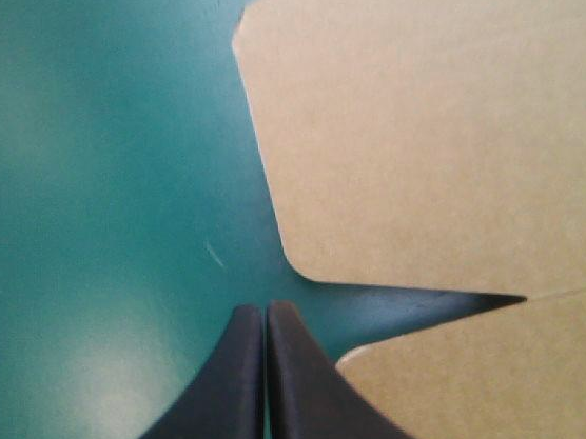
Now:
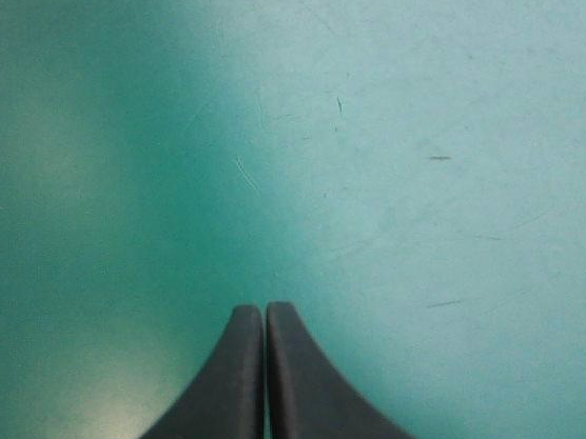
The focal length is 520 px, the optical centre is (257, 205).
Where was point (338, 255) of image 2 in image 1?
hidden
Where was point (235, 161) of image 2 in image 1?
[203, 245]
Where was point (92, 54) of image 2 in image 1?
[67, 147]
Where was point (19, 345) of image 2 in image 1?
[32, 415]
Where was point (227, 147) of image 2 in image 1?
[195, 232]
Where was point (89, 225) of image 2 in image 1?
[81, 307]
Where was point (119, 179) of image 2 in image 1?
[103, 264]
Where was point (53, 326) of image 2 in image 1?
[59, 397]
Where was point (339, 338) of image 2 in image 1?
hidden
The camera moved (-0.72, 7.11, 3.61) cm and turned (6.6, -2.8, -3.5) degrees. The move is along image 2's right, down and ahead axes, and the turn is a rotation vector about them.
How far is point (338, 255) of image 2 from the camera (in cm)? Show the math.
Same point in image 1: hidden, so can't triangulate
Depth by eye ~ 21.8 cm
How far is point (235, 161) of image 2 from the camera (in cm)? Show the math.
Same point in image 1: (203, 245)
Lens distortion: small
Without the rotation = (203, 245) rotated by (-6.6, 2.8, 3.5) degrees = (224, 303)
Shift in y = 303 - 161 = 142 px
Pixels from centre = 303 - 205 = 98 px
Depth = (focal length * move down - pixels from centre * move ahead) / shift = (520 * 7.11 - 98 * 3.61) / 142 = (3697.2 - 353.78) / 142 = 3343.42 / 142 = 23.5 cm
